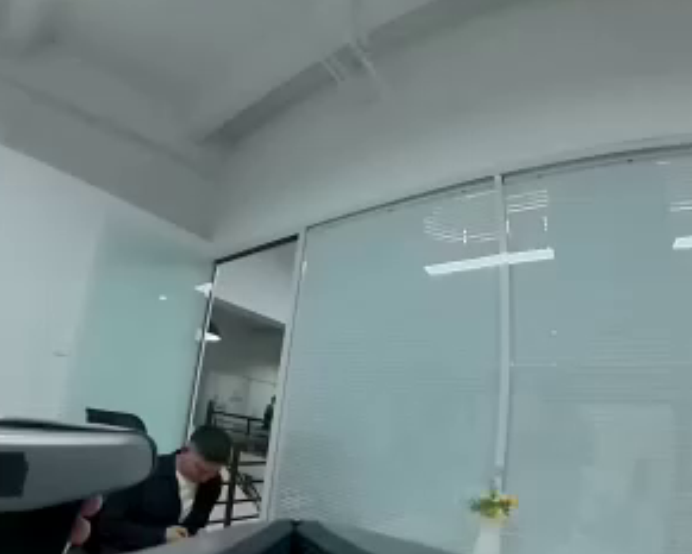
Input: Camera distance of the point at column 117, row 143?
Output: around 230.4 cm
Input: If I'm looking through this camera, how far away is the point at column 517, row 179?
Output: around 154.8 cm
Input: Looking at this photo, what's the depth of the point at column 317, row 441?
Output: around 158.2 cm
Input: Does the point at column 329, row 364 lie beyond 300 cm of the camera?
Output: no
